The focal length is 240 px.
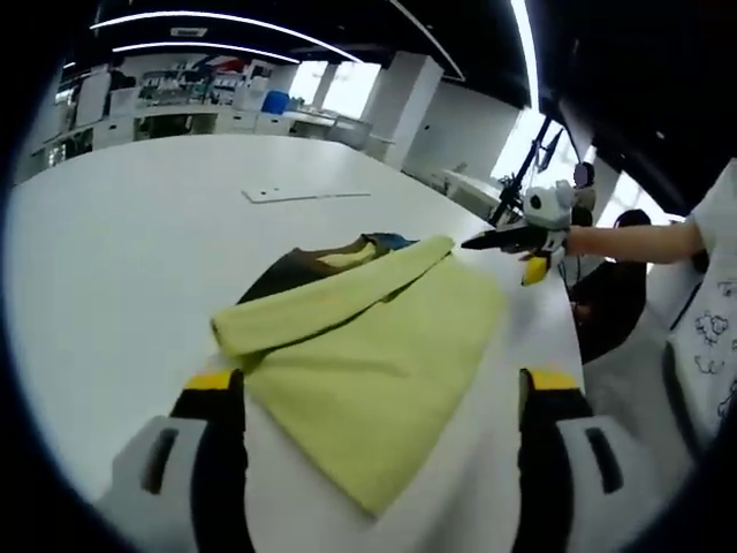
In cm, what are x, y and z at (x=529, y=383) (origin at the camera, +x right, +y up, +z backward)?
(6.5, -4.9, -8.2)

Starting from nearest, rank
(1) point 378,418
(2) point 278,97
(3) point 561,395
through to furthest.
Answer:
(3) point 561,395, (1) point 378,418, (2) point 278,97

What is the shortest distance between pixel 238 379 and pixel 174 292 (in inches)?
5.47

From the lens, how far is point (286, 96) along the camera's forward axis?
6.239 feet

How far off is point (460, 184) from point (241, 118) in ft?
7.125

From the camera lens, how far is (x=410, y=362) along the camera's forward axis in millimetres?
200

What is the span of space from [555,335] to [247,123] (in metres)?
2.490

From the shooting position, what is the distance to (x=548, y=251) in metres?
0.270

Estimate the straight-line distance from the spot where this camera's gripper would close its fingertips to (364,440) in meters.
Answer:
0.060

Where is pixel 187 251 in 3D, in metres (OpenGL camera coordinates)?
(-0.202, 0.020, -0.197)

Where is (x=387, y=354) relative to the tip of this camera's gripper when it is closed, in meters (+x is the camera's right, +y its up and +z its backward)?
(0.010, -0.020, -0.073)

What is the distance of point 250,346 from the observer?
14.5 cm

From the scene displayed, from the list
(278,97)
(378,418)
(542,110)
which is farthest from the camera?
(542,110)

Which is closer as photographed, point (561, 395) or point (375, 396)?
point (561, 395)

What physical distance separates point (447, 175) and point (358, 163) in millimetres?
1750

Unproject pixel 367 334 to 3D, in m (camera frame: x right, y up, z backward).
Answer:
(-0.010, -0.056, -0.207)

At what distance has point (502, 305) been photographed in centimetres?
35.2

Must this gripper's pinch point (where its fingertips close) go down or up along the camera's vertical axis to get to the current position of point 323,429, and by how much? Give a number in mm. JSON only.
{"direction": "down", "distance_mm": 47}

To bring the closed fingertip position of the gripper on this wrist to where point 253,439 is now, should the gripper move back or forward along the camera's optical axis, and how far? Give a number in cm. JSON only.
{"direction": "back", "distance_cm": 1.9}

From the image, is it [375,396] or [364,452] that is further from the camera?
[375,396]

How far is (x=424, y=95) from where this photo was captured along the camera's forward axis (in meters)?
3.730

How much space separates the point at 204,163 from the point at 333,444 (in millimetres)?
560

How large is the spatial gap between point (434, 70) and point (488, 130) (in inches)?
66.08

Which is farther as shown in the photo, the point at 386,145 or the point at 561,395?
the point at 386,145

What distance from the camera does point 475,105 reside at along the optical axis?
406.3 cm

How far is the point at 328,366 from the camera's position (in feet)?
0.536

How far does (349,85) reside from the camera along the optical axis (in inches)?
190.35
